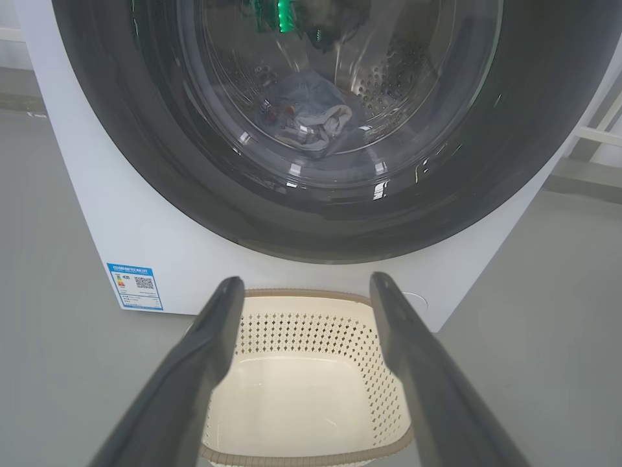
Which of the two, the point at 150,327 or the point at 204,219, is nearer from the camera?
the point at 204,219

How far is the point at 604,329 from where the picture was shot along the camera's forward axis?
2.273ft

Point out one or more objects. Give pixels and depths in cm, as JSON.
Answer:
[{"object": "basket", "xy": [302, 294], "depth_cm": 48.9}]

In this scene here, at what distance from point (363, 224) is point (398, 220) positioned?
42 mm

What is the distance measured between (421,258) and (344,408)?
0.264 meters

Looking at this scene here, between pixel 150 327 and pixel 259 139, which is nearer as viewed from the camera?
pixel 259 139

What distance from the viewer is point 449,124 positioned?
1.133ft

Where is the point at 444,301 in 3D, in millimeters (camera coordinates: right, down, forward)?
(233, 119, 549)

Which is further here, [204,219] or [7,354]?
[7,354]

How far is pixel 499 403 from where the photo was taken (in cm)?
52.3

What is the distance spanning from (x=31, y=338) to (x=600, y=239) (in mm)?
1490

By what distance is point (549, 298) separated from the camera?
2.460ft

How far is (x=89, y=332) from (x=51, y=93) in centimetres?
38.3

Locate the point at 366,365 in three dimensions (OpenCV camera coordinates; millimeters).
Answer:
(93, 222, 534)

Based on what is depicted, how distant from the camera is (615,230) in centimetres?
104.2

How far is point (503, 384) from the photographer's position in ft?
1.826

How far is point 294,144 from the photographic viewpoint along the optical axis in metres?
0.431

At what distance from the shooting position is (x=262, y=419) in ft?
1.550
